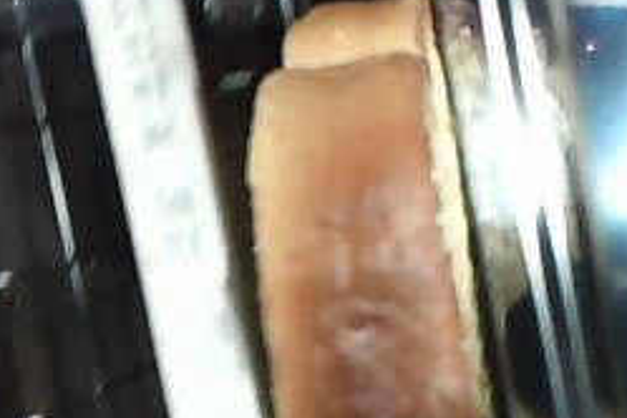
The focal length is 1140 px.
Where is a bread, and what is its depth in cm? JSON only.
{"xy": [366, 293], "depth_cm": 9.2}
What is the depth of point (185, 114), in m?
0.163
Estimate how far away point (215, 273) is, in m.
0.165
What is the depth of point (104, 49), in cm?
16.7
